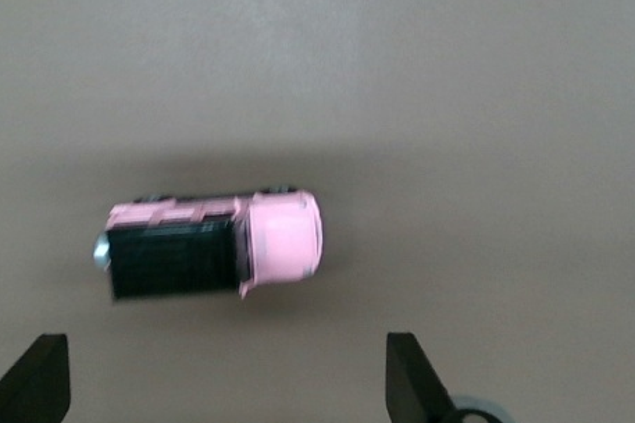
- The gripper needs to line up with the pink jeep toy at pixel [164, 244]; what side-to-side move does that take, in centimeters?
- It comes to 4.3cm left.
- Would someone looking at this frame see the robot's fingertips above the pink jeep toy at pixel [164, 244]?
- No.
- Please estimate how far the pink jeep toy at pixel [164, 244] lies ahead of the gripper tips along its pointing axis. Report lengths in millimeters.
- Approx. 129mm.
